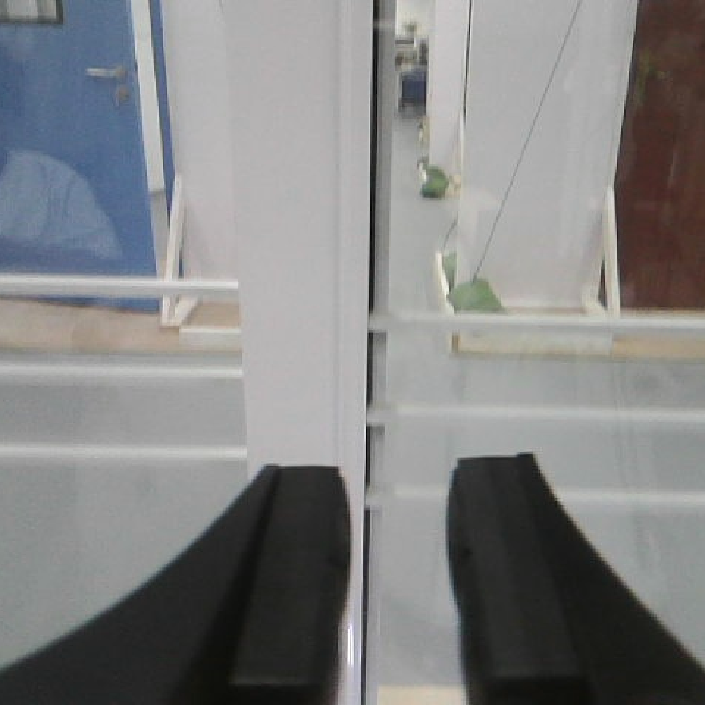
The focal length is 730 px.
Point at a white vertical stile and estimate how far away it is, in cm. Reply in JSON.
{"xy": [297, 222], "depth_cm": 44.7}
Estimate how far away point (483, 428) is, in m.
0.497
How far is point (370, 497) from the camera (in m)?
0.510
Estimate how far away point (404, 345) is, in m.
0.464
